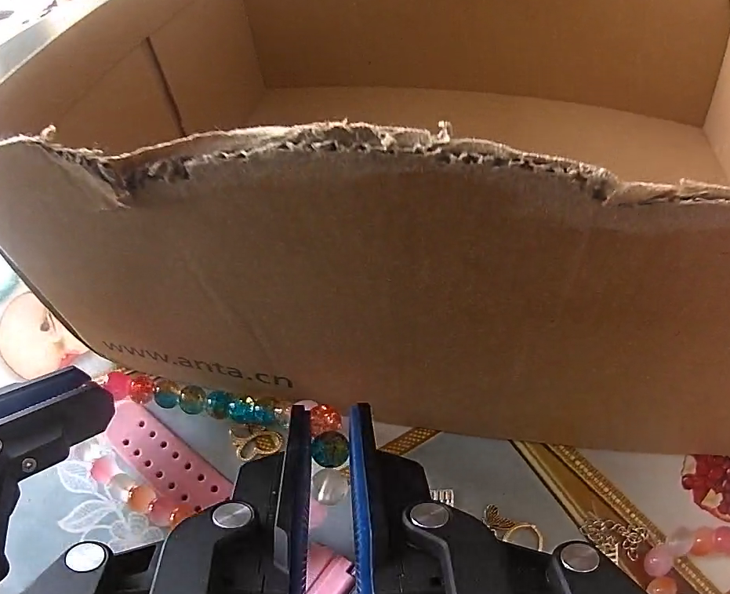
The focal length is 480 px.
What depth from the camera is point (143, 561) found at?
0.065 m

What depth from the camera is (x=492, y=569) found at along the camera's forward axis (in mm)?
62

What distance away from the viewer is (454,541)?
0.226 feet

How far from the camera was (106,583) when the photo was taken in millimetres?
55

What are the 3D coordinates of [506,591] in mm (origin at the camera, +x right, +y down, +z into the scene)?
(20, 41, 56)

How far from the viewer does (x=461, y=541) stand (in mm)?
69

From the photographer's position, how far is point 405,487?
0.089 meters

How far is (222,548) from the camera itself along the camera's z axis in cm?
6.9

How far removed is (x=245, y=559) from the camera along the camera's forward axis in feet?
0.231
